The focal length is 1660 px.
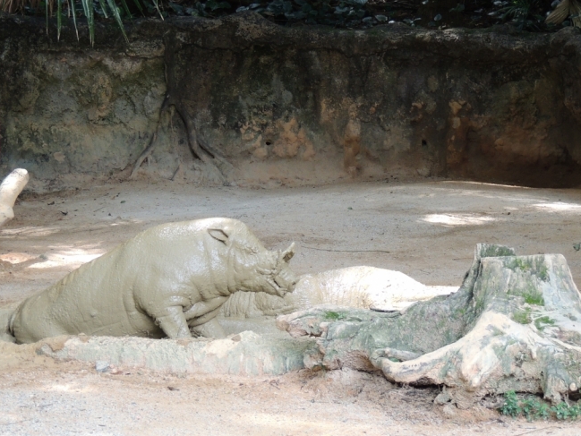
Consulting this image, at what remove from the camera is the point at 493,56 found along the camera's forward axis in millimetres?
22616

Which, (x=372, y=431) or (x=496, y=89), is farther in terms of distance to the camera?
(x=496, y=89)

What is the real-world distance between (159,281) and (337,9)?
17.0 m

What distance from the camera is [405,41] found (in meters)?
22.8

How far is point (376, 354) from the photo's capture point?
6.52 m

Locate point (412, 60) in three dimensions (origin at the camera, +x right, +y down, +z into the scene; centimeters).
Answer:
(169, -218, 2302)

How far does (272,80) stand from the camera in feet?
76.6

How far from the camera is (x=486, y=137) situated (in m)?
23.5

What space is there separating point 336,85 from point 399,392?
56.3 ft

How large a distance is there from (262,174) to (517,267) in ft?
54.8

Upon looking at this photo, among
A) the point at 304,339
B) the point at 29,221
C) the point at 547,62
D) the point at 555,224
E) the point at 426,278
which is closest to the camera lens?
the point at 304,339

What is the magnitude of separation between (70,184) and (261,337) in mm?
15431

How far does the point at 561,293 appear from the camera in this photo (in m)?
6.67

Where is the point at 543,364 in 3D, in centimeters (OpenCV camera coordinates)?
(92, 53, 603)

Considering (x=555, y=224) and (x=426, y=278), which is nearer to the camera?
(x=426, y=278)

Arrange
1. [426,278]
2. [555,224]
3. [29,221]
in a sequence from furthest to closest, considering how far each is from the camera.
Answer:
[29,221]
[555,224]
[426,278]

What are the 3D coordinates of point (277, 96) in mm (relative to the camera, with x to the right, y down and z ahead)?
(-189, -1713, 23395)

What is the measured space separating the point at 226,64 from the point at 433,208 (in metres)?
6.87

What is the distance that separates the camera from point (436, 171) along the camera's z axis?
78.1 feet

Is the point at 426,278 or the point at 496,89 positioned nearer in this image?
the point at 426,278

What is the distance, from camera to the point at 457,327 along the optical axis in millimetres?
6771

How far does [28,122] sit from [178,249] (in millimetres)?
15204

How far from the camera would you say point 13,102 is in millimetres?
22477
